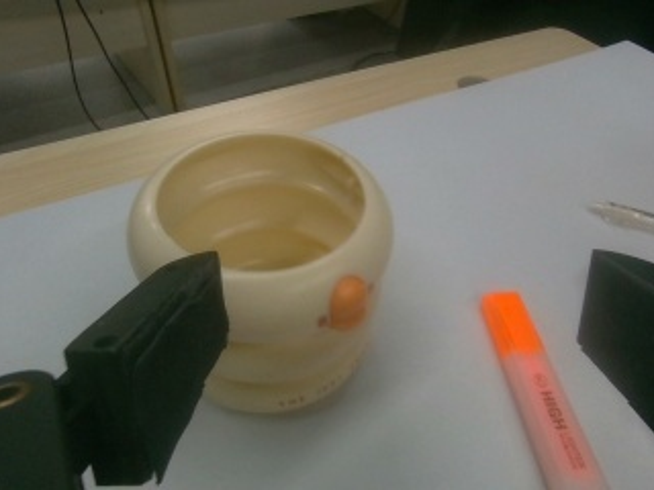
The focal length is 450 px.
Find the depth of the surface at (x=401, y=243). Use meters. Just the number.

0.292

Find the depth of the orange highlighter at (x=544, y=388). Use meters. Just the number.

0.214

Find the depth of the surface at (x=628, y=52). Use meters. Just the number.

0.524

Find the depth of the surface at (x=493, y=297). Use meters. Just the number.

0.252

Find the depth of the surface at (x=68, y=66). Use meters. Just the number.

1.634

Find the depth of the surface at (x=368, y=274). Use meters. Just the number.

0.158

